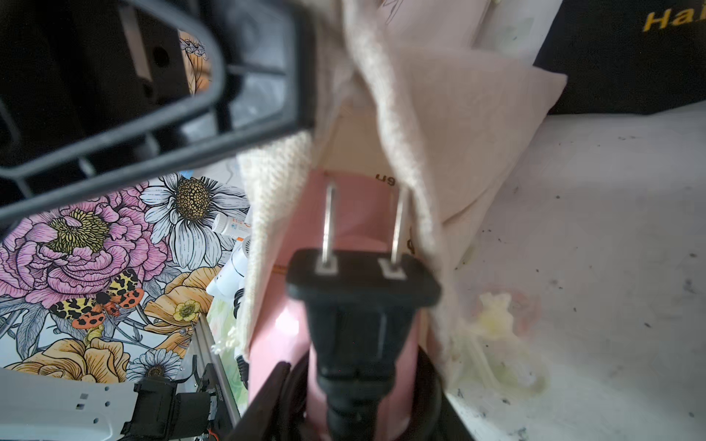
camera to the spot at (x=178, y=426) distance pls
Around 372mm

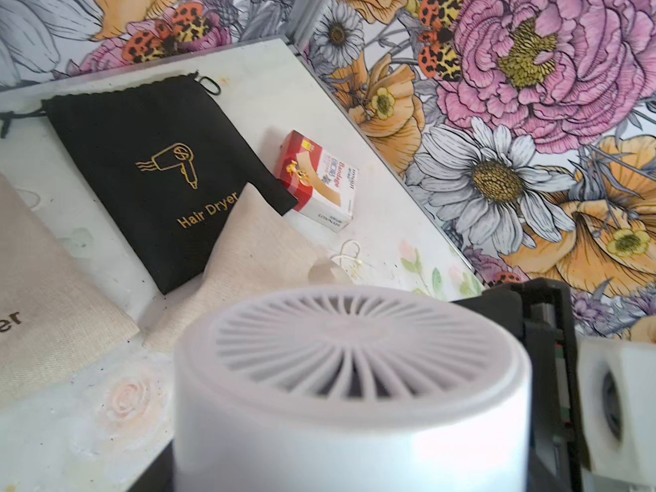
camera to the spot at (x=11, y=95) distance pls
Around 403mm

